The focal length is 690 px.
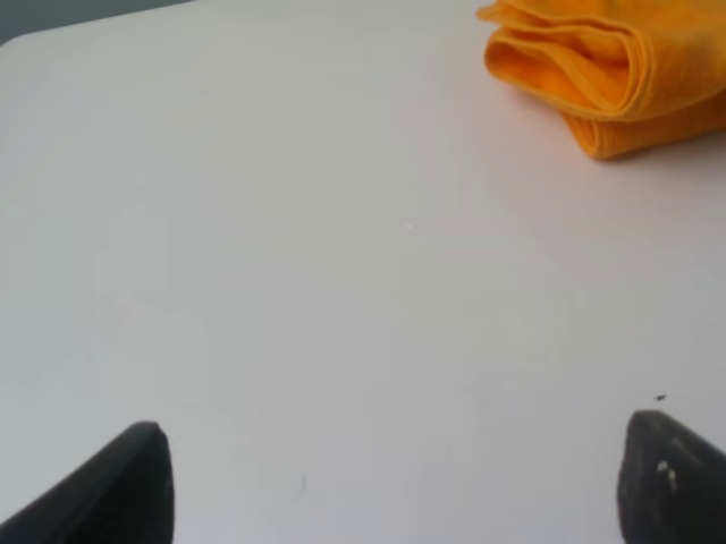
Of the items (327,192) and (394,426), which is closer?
(394,426)

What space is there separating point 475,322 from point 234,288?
0.160m

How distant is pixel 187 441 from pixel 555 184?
297 millimetres

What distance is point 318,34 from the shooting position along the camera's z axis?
0.607 m

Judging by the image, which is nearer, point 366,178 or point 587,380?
point 587,380

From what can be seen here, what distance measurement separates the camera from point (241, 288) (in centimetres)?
45.9

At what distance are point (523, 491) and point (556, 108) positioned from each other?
295 mm

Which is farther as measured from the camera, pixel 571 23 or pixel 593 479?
pixel 571 23

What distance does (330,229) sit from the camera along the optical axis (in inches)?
18.94

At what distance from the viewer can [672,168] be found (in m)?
0.483

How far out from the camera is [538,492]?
1.200 feet

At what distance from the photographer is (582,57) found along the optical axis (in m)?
0.468

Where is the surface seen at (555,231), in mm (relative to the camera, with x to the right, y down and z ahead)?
(129, -25, 462)

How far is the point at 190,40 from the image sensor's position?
2.033ft

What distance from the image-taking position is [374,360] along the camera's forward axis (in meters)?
0.419

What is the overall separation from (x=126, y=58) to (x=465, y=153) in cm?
31.9

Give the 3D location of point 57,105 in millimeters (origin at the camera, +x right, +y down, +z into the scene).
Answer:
(-255, -137, 585)

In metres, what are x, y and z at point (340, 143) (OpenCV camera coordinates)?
(-0.016, -0.096, 0.528)

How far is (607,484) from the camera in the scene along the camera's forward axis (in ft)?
1.197

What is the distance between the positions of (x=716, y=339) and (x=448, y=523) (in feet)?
0.629

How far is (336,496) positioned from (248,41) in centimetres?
41.1
